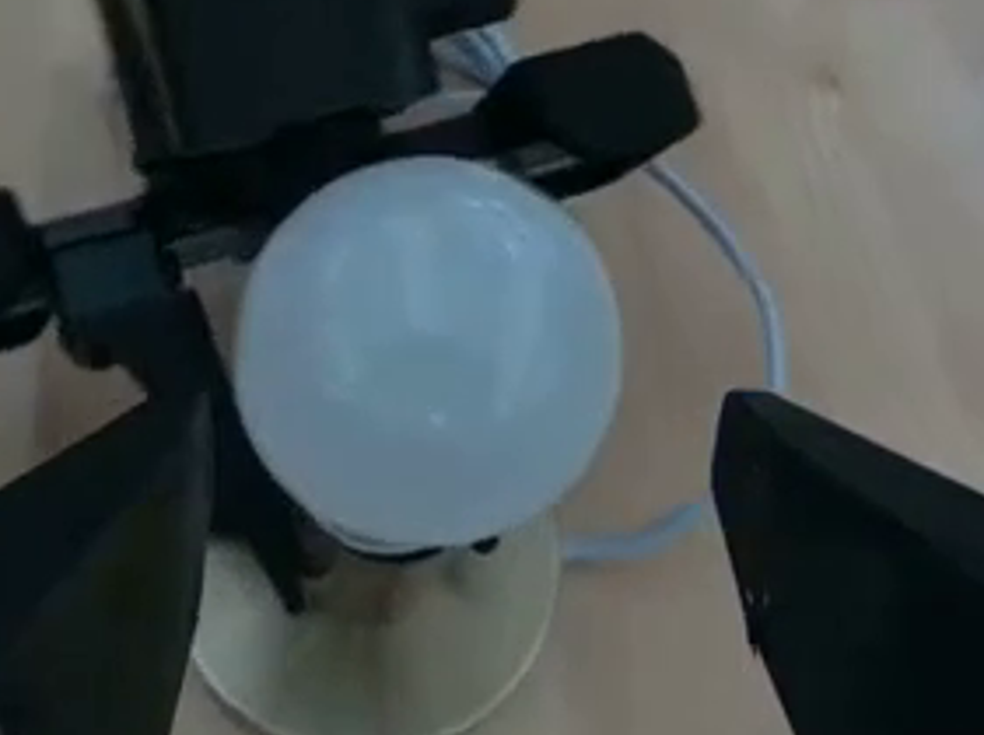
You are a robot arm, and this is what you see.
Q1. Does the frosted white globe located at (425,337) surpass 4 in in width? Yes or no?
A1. no

